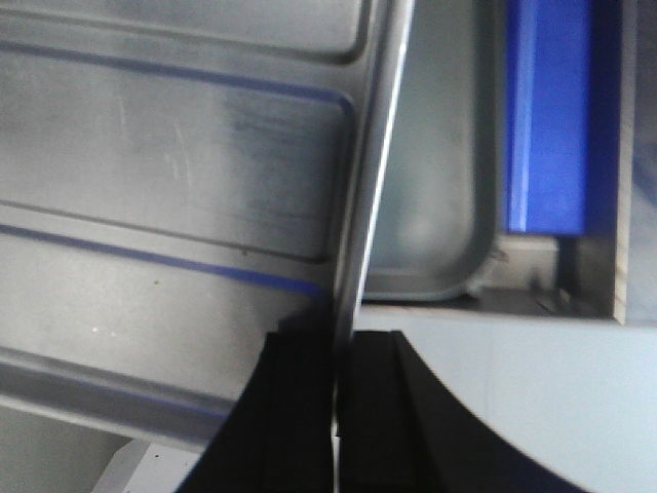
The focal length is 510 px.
[request] Work out how far the tray near [175, 155] is from the camera's viewpoint.
(a) 40mm (b) 131mm (c) 238mm (d) 72mm
[reply] b
[request] What's the z-distance of the blue track near [550, 114] from the camera?
(a) 204mm (b) 979mm (c) 447mm
[reply] a
[request] please estimate depth for the spot at pixel [335, 62]
(a) 125mm (b) 69mm
[reply] a
[request] Of the spot at pixel [13, 388] and the spot at pixel [635, 40], which has the smaller depth?
(a) the spot at pixel [635, 40] (b) the spot at pixel [13, 388]
[reply] b
[request] At what distance from the camera does the spot at pixel [60, 391] appear?
(a) 81mm (b) 134mm (c) 223mm
[reply] b
[request] Find the distance between the spot at pixel [511, 166] and the camera.
(a) 1183mm (b) 366mm (c) 658mm (d) 203mm
[reply] d
[request] Report the depth value at the spot at pixel [118, 217].
(a) 238mm (b) 74mm (c) 133mm
[reply] c
[request] Distance of the spot at pixel [303, 149] from the lens?
(a) 187mm (b) 273mm (c) 87mm (d) 127mm
[reply] d
